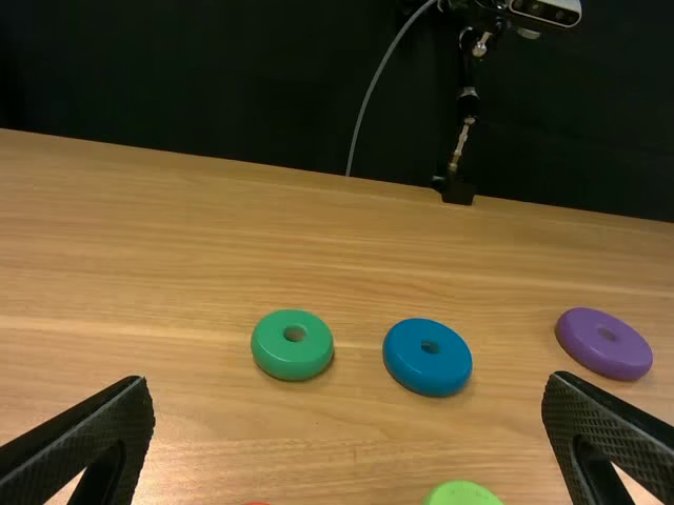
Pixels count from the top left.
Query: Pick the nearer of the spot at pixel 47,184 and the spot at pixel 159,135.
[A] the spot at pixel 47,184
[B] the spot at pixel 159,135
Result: [A] the spot at pixel 47,184
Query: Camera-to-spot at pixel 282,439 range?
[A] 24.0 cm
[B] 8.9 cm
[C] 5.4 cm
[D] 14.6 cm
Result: [A] 24.0 cm
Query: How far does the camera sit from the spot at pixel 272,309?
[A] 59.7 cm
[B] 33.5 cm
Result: [B] 33.5 cm
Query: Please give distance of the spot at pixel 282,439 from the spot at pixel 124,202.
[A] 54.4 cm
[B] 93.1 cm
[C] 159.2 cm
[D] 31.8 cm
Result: [D] 31.8 cm
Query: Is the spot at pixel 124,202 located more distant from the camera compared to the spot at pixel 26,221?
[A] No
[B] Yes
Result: [B] Yes
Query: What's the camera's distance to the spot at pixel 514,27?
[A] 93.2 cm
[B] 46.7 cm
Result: [B] 46.7 cm
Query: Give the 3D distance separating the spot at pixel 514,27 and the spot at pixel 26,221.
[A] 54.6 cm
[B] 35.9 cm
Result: [A] 54.6 cm
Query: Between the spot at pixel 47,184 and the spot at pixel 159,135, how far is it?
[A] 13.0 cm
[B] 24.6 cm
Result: [B] 24.6 cm
